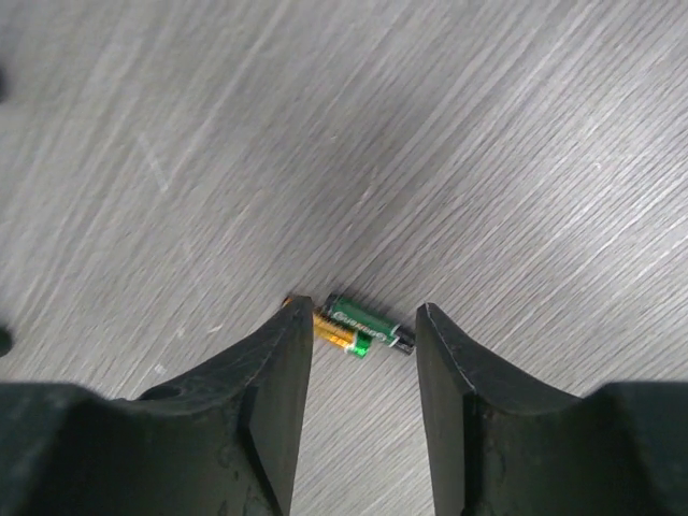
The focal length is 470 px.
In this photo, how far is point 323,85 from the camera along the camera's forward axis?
0.19 meters

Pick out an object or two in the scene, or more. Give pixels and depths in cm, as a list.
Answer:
- green-and-gold battery (364, 326): 20.2 cm

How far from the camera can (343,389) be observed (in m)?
0.22

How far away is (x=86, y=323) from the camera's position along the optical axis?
0.24m

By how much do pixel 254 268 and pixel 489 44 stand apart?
134 millimetres

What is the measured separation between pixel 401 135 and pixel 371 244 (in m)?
0.05

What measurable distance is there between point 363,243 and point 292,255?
0.107 feet

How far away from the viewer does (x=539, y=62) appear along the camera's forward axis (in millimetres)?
165

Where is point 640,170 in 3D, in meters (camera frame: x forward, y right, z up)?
(0.166, 0.110, 0.033)

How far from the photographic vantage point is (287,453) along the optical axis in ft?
0.35

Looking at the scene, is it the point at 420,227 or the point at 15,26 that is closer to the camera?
the point at 420,227

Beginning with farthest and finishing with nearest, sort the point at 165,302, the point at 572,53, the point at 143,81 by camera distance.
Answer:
the point at 165,302
the point at 143,81
the point at 572,53

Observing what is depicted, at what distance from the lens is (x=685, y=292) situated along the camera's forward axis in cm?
17.2

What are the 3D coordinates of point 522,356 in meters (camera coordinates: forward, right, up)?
(0.193, 0.076, -0.042)

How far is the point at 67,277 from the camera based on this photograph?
0.24 m

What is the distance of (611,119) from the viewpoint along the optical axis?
164 millimetres

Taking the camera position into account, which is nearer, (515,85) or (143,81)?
(515,85)
